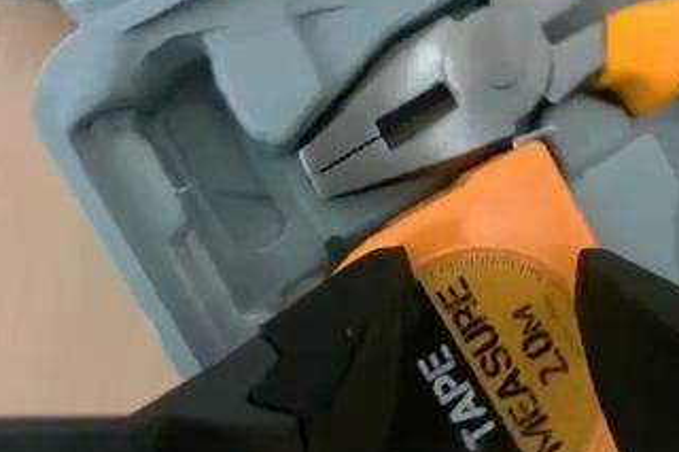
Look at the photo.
Suppose a hand passes sideways just in front of the lens, blocking the orange-handled pliers near <656, 45> later than the orange tape measure near <495, 346>. From which side, left or right, did it enter?
a. left b. right
a
Would the orange tape measure near <495, 346> be cut away before the middle if you cropped the photo bit by bit from its right side?
a. yes b. no
a
Relative to the orange-handled pliers near <656, 45>, is steering to the left a move away from or toward it?
a. away from b. toward
a
